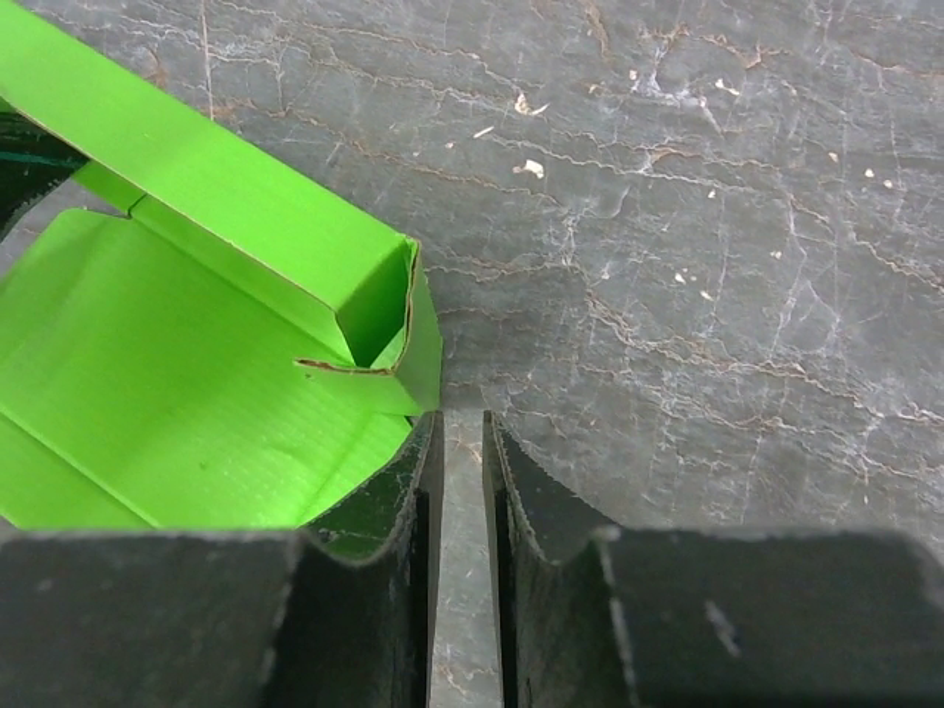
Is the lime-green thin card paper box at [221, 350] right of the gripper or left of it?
left
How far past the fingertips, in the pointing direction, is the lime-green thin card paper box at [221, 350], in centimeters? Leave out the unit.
4.8
